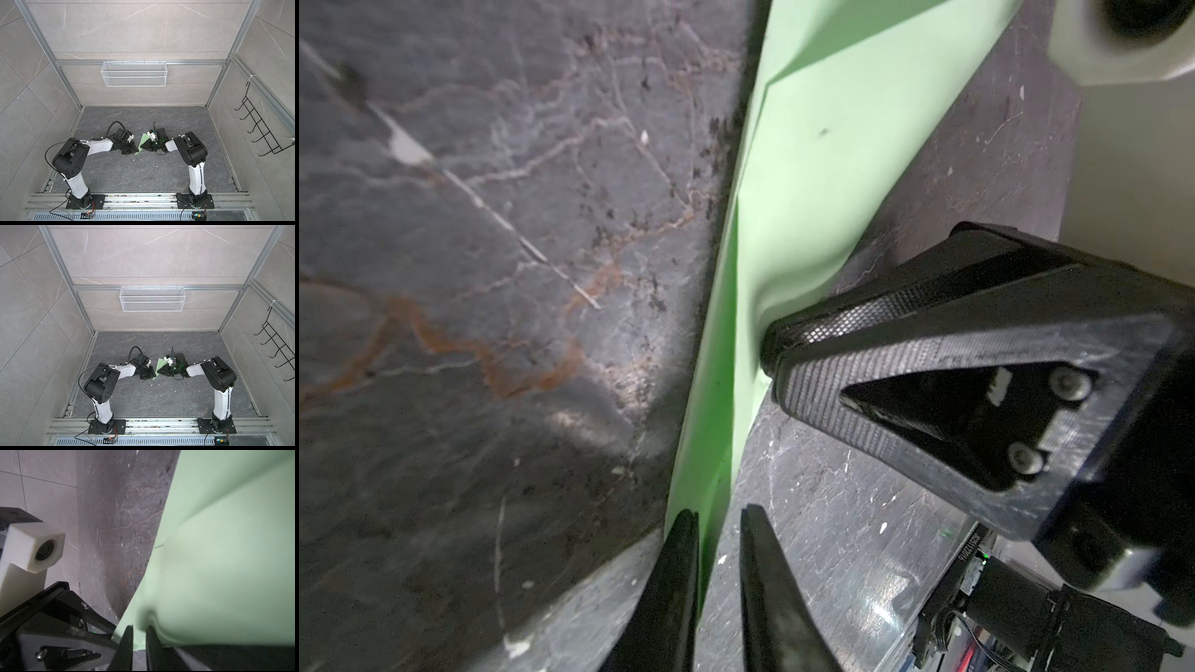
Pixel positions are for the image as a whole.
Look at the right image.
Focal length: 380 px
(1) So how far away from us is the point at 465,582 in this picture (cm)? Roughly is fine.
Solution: 7 cm
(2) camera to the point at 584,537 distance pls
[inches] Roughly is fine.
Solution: 3 in
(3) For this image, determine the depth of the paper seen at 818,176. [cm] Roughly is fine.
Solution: 10 cm
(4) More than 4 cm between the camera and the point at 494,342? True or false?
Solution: true
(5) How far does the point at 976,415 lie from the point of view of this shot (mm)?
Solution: 111 mm
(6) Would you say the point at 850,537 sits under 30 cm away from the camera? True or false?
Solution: true
